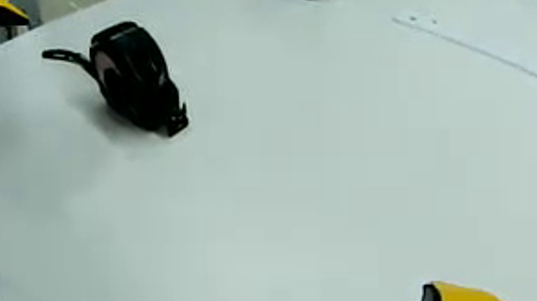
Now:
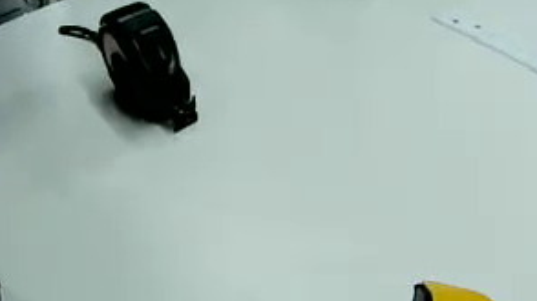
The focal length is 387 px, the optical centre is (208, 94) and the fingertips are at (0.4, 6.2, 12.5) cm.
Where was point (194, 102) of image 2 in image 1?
[184, 109]
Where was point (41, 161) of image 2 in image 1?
[43, 173]
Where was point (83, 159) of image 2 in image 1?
[84, 168]
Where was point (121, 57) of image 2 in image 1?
[115, 72]
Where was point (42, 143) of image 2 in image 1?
[42, 156]
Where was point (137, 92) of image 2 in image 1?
[132, 102]
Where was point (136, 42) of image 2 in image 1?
[128, 57]
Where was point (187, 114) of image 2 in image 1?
[179, 120]
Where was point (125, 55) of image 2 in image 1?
[118, 70]
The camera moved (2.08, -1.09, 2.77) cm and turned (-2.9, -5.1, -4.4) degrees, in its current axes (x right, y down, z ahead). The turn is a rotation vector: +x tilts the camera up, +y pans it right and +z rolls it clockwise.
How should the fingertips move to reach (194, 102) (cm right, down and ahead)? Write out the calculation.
Match in image 1: (184, 109)
Lens distortion: small
With the camera's turn undone = (184, 109) rotated by (2.9, 5.1, 4.4) degrees = (218, 89)
Parallax in x = 218 − 194 = 24 px
Pixels from centre = 218 − 208 = 10 px
Depth = (focal length × move right − pixels from centre × move ahead) / parallax = (387 × 2.08 − 10 × 2.77) / 24 = (804.96 − 27.7) / 24 = 777.26 / 24 = 32.4 cm
Right of the camera = (x − centre x) × depth / focal length = (194 − 208) × 32.4 / 387 = -1.2 cm
Down from the camera = (y − centre y) × depth / focal length = (102 − 94) × 32.4 / 387 = 0.7 cm
Offset = (right, down, depth) − fingertips = (-1.2, 0.7, 32.4) − (0.4, 6.2, 12.5) = (-1.6, -5.5, 19.9) cm
Would closing now pinch that exact spot? no
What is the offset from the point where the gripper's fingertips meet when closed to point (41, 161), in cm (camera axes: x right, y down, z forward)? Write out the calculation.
Match in image 1: (43, 173)
Lens distortion: significant, but it mostly cancels in the depth
With the camera's turn undone = (43, 173) rotated by (2.9, 5.1, 4.4) degrees = (79, 139)
Parallax in x = 79 − 41 = 38 px
Pixels from centre = 79 − 208 = -129 px
Depth = (focal length × move right − pixels from centre × move ahead) / parallax = (387 × 2.08 − (-129) × 2.77) / 38 = (804.96 − (-357.33)) / 38 = 1162.29 / 38 = 30.6 cm
Right of the camera ≈ -14.2 cm
Down from the camera ≈ 5.7 cm
Offset = (right, down, depth) − fingertips = (-14.2, 5.7, 30.6) − (0.4, 6.2, 12.5) = (-14.6, -0.5, 18.1) cm
Would closing now pinch that exact spot? no
